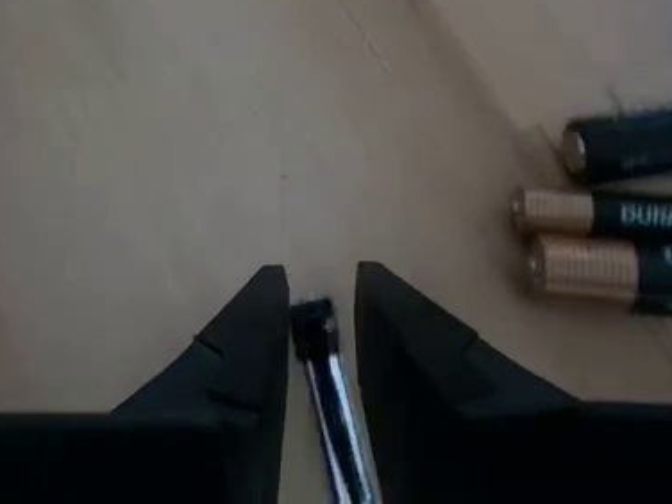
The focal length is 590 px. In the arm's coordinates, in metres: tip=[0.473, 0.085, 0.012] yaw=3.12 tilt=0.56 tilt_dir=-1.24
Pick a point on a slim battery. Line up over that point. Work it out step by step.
Slim battery: at (324, 379)
Going straight down, the gripper lands at: (320, 284)
Gap right in the image ≈ 0.001 m
Gap up in the image ≈ -0.020 m
Image right, in the arm's axes = (cos(yaw), sin(yaw)) = (cos(3.12), sin(3.12)) = (-1.000, 0.022)
Image up, in the arm's axes = (-sin(yaw), cos(yaw)) = (-0.022, -1.000)
Move = gap right · image right + gap up · image up = 0.001 · (-1.000, 0.022) + (-0.020) · (-0.022, -1.000) = (-0.001, 0.020) m
New position = tip + move = (0.473, 0.085) + (-0.001, 0.020) = (0.472, 0.105) m
Length of the move = √((-0.001)² + 0.020²) = 0.02002 m
Lined up before the move (within 0.02 m)? 0.02002 ≥ 0.02, so no
